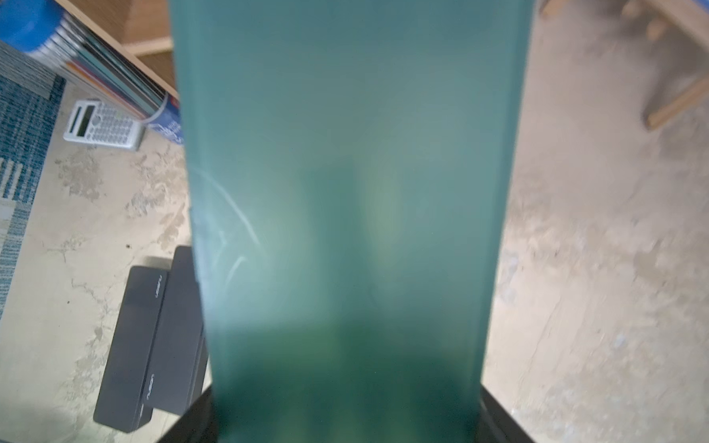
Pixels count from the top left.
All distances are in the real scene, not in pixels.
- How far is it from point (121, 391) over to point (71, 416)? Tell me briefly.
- It comes to 13.0 cm.
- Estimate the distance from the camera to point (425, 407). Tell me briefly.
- I'd say 6.3 cm.
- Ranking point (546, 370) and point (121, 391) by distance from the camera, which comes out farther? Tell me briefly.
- That would be point (121, 391).
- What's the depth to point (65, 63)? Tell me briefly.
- Close to 28.3 cm.
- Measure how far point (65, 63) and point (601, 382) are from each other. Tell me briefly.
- Best guess: 64.3 cm.
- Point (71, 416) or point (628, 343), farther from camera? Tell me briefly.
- That's point (71, 416).
